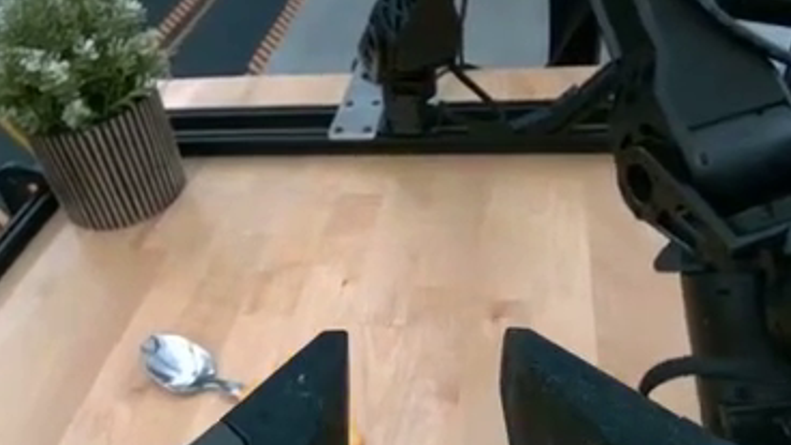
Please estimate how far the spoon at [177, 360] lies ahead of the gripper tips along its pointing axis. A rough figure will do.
14 inches.

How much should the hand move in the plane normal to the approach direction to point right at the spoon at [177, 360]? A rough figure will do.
Left by 6 inches and down by 8 inches.

